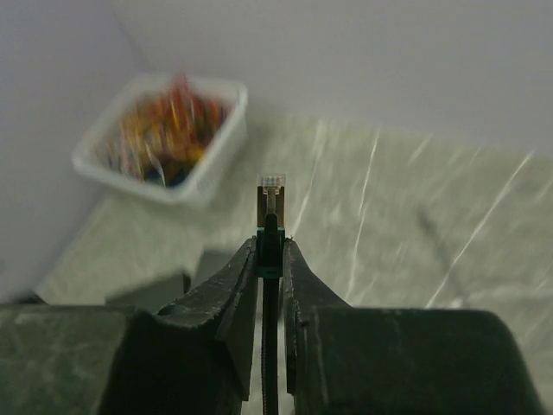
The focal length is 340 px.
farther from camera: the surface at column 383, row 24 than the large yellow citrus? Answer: no large yellow citrus in view
